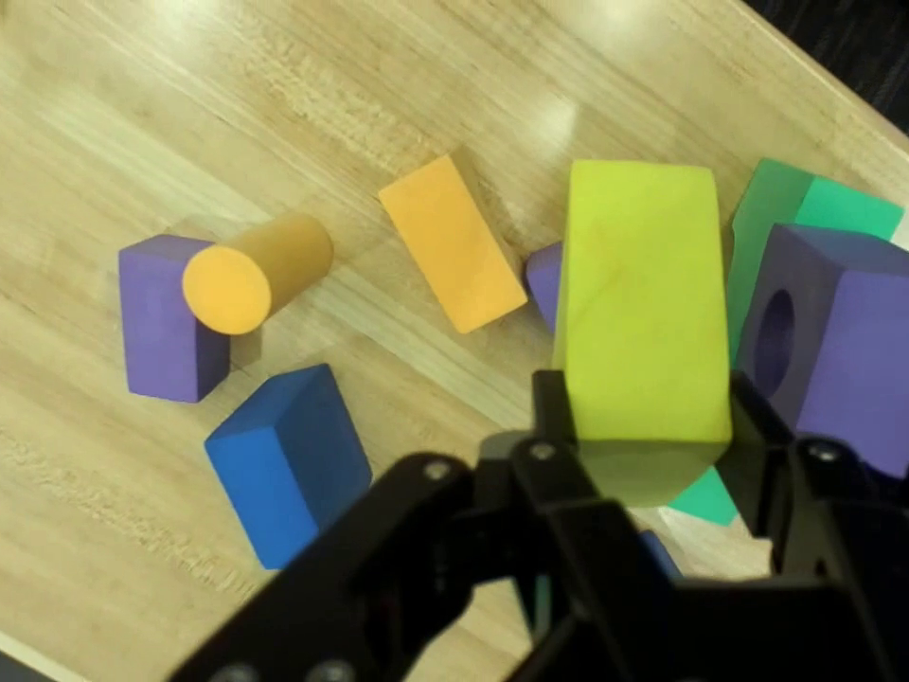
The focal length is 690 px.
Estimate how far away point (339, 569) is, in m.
0.093
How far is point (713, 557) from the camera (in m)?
0.405
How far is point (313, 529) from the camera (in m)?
0.330
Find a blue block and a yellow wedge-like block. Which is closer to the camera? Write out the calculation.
Blue block: at (286, 453), depth ≈ 31.8 cm
Yellow wedge-like block: at (640, 339), depth ≈ 15.8 cm
Compare the depths: 15.8 < 31.8
Closer to the camera: yellow wedge-like block
